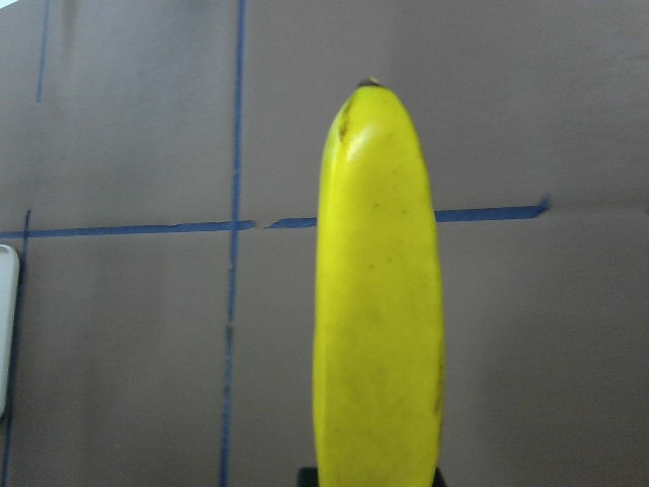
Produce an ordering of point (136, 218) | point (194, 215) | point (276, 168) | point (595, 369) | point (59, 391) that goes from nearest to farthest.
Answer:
point (595, 369), point (276, 168), point (194, 215), point (136, 218), point (59, 391)

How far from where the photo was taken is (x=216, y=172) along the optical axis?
1.756 ft

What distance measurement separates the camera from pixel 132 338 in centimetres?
57.2

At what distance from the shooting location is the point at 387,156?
0.126 m

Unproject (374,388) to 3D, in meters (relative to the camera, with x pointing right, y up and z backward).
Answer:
(0.012, -0.036, -0.115)

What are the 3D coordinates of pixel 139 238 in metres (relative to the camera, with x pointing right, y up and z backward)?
(-0.232, 0.004, -0.585)

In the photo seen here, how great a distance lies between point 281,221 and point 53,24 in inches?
21.81

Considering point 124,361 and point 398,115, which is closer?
point 398,115

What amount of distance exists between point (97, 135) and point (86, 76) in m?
0.100

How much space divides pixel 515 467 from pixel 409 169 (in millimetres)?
325

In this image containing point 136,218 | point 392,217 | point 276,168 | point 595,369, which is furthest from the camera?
point 136,218

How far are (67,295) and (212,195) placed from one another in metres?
0.279

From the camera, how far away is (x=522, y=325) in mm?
367

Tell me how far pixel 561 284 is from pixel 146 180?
1.575ft

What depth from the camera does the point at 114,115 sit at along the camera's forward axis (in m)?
0.634

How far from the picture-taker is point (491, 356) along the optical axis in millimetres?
376

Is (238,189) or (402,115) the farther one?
(238,189)

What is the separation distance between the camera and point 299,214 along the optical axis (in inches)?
18.75

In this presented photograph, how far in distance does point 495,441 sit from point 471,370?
56 mm

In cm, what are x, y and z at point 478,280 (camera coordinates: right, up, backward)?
(12.6, -3.2, -38.6)

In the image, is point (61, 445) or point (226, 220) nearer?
point (226, 220)

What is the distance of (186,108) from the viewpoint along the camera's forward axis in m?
0.570

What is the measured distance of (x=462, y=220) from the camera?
39.8 cm
